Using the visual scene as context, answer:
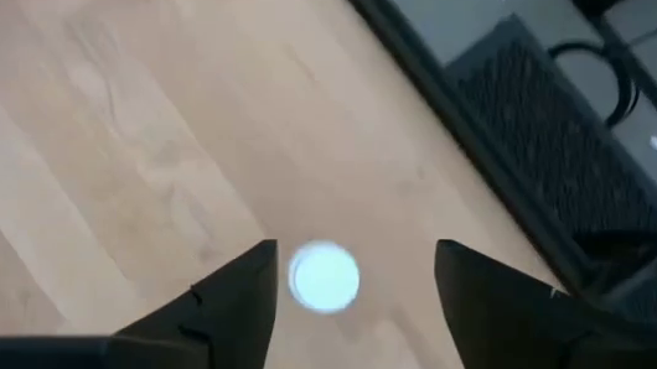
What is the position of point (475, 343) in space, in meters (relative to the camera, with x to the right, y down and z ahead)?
(0.031, 0.034, 0.085)

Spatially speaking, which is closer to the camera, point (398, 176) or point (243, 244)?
point (243, 244)

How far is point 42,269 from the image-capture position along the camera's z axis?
259mm

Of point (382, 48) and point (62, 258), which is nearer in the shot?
point (62, 258)

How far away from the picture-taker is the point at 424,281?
29.9 cm

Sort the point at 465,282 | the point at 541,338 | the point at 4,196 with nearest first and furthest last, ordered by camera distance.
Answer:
the point at 541,338 < the point at 465,282 < the point at 4,196

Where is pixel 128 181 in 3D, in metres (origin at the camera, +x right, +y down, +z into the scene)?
(-0.139, -0.002, 0.273)

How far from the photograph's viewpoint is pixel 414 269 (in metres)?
0.298

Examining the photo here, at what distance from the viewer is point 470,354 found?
0.087 m

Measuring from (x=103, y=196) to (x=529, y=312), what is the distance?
0.276 metres

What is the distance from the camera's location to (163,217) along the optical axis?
273 mm

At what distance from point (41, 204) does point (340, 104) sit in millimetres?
220

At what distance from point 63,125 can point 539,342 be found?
30.8 centimetres

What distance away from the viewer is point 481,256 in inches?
3.65

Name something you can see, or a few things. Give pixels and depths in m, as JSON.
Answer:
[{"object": "white round cap", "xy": [324, 276], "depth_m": 0.210}]

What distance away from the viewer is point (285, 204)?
0.289m

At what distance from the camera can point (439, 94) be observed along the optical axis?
0.996 feet

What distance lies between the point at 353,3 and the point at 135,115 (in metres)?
0.186
